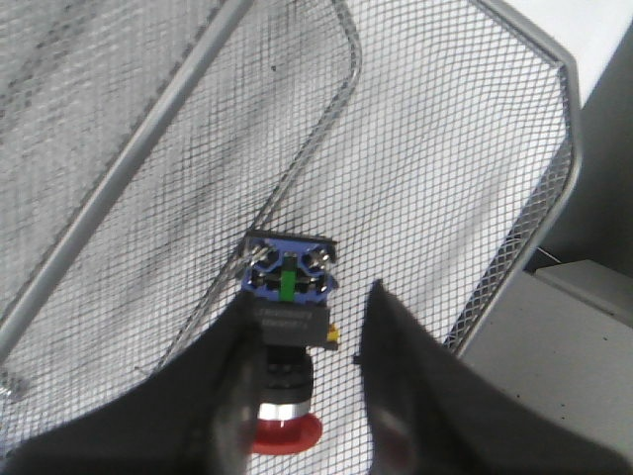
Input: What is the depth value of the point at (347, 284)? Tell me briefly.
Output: The distance from the camera to the point at (347, 284) is 28.7 cm.
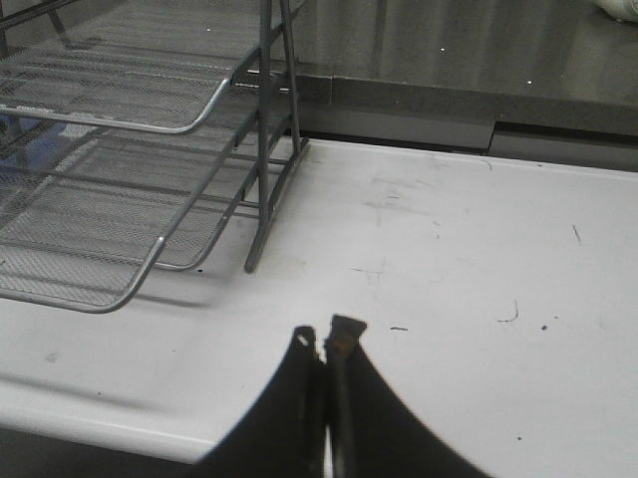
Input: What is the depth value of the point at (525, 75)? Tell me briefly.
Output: The distance from the camera to the point at (525, 75) is 67.2 cm.
